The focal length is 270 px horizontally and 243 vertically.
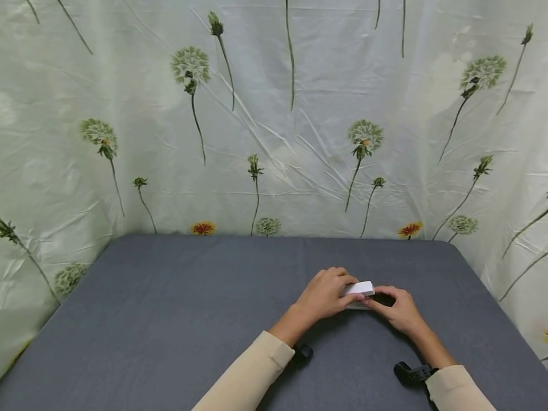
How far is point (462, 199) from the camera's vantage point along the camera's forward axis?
72.1 centimetres

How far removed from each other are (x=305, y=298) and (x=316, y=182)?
33.3 cm

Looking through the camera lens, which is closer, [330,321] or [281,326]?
[281,326]

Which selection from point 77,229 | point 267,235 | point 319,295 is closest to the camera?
point 319,295

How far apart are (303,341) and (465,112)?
2.204ft

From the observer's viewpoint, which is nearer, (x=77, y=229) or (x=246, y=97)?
(x=246, y=97)

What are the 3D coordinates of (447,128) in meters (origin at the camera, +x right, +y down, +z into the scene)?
(0.426, -0.212, 0.619)

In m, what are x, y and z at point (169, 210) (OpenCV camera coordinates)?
(-0.289, 0.017, 0.781)

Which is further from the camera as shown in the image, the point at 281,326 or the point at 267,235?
the point at 267,235

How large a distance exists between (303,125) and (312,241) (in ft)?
1.155

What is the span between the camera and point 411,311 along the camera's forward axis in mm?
519

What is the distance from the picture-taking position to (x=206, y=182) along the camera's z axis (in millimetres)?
722

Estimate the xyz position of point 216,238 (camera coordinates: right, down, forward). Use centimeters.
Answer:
(-16.5, 10.7, 80.3)

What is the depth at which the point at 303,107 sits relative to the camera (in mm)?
591

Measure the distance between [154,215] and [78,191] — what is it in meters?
0.180

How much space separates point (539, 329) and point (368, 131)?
598mm

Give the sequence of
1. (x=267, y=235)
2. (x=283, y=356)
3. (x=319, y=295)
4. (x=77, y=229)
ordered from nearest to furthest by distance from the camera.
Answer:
(x=283, y=356) → (x=319, y=295) → (x=77, y=229) → (x=267, y=235)

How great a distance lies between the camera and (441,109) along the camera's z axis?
0.585 m

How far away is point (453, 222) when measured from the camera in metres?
0.774

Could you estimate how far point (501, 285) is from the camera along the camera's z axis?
0.579 metres

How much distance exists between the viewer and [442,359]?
1.435ft

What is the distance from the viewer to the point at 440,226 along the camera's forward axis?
815 mm

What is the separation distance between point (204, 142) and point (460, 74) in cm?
59.3
